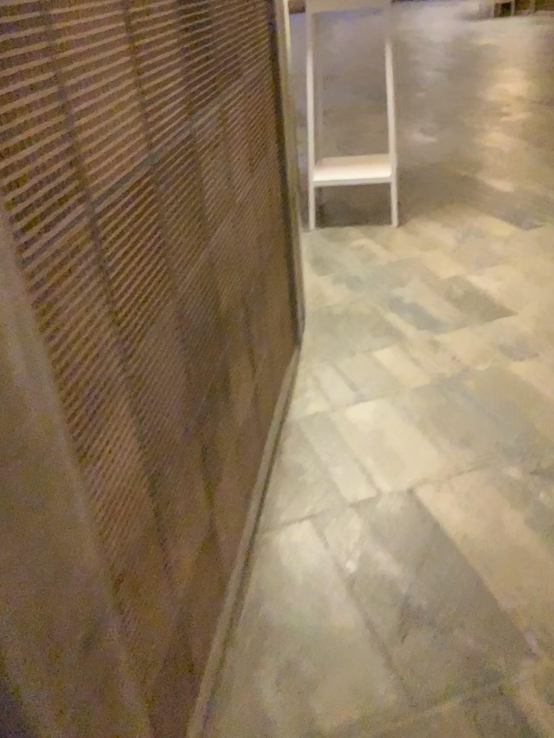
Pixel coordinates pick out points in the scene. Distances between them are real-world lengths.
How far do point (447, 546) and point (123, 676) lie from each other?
3.38 feet

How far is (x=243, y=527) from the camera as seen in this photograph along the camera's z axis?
1.83m

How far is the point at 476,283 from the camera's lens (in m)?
3.10

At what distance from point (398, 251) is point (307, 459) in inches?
67.9

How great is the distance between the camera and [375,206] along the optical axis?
4.15m

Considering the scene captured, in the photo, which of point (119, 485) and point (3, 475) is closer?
point (3, 475)

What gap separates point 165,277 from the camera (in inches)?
47.0

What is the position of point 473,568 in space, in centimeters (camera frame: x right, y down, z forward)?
(48, 49, 170)

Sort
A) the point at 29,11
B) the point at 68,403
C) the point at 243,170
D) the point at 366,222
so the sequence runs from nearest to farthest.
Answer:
1. the point at 29,11
2. the point at 68,403
3. the point at 243,170
4. the point at 366,222

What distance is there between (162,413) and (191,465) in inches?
9.8

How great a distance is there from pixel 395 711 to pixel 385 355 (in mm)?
1440

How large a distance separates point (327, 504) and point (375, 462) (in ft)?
0.77

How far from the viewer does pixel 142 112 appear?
1068mm

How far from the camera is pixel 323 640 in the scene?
1558 mm

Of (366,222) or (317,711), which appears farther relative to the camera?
(366,222)

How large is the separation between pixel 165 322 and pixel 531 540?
1132 millimetres

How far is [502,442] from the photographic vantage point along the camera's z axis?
6.98 feet

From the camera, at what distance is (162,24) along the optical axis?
115cm

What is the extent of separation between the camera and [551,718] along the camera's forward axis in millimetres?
1364

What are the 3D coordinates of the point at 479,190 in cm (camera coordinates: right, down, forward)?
(126, -112, 425)

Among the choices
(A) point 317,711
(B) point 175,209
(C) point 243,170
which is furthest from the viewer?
(C) point 243,170

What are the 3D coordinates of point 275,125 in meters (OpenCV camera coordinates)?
(-0.01, -0.84, 2.33)

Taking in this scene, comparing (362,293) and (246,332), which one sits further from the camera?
(362,293)
